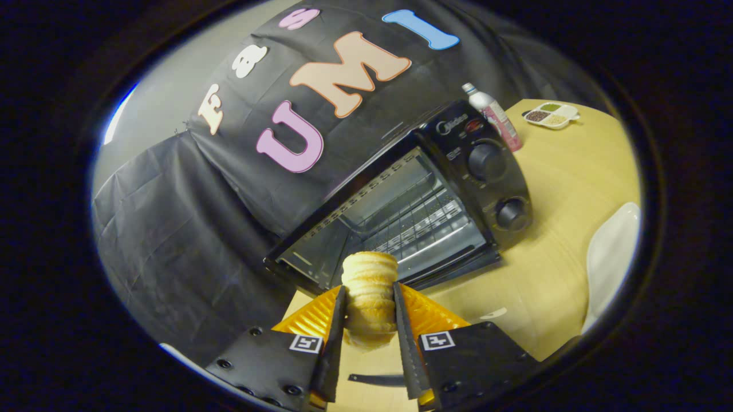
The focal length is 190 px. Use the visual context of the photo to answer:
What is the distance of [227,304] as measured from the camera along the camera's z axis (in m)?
0.573

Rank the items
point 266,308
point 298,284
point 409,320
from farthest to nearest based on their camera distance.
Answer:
point 266,308, point 298,284, point 409,320

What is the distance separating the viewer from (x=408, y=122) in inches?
22.13

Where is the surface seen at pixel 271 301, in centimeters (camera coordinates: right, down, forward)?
(-48.7, 49.6, 72.4)

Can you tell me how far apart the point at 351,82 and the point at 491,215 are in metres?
0.639

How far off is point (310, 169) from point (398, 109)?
1.446 feet

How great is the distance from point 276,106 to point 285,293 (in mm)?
1003

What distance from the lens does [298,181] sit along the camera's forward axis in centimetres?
77.6

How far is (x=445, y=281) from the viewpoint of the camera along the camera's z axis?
0.738ft

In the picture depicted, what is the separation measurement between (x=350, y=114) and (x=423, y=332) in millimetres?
691

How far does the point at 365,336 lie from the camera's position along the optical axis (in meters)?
0.096

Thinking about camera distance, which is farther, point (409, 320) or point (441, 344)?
point (409, 320)

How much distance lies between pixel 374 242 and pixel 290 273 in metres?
0.197

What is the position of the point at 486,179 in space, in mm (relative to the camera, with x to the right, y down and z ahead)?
(106, -36, 146)

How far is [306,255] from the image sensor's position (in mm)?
278

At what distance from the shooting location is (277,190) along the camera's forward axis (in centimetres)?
82.5

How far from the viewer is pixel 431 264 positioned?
250 mm

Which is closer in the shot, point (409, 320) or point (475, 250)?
point (409, 320)

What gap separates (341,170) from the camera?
2.332 ft

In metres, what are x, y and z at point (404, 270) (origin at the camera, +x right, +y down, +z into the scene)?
(0.052, 0.103, 0.279)

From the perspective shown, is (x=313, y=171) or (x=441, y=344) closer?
(x=441, y=344)

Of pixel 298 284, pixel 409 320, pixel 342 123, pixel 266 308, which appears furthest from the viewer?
pixel 266 308

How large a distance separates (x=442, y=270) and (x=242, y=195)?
1.056 meters
